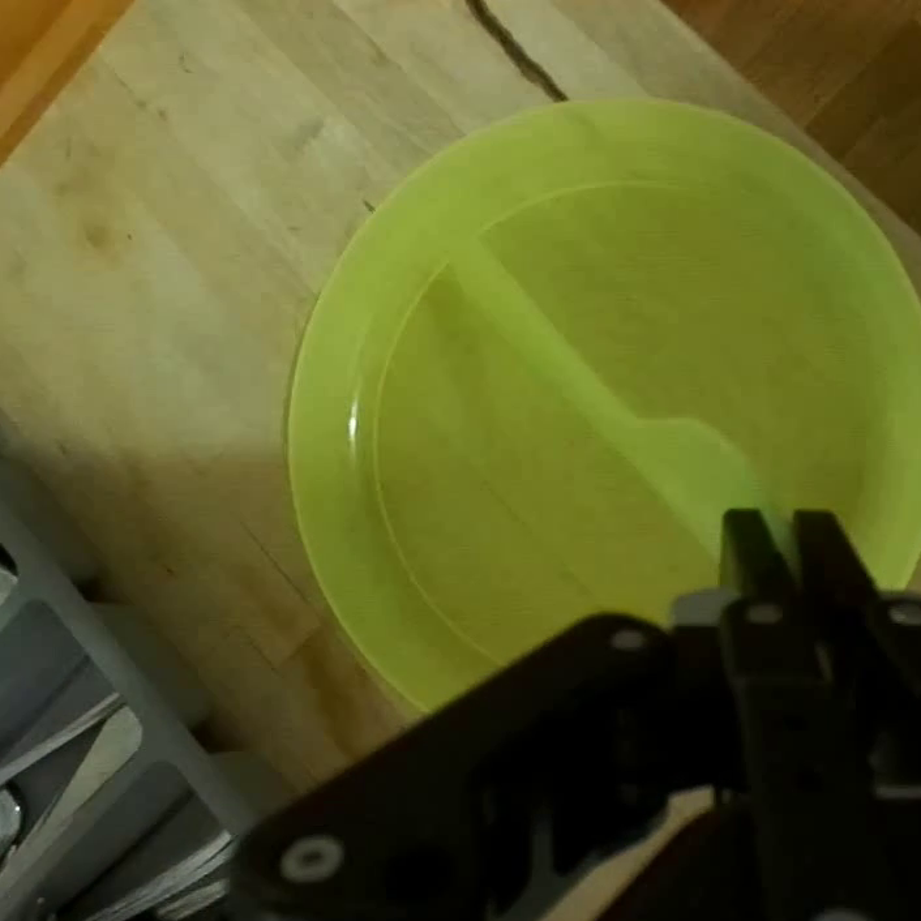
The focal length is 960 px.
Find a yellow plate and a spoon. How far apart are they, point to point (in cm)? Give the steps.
Yellow plate: pixel (621, 337), depth ≈ 28.1 cm
Spoon: pixel (684, 458), depth ≈ 27.4 cm
Gap in the image plane ≈ 4.0 cm
Depth gap = 28.1 − 27.4 = 0.7 cm
Total distance = √(gap in the image plane² + depth gap²) = √(4.0² + 0.7²) = 4.1 cm
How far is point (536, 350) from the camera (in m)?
0.29
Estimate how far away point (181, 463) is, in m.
0.32
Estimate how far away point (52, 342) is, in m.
0.33
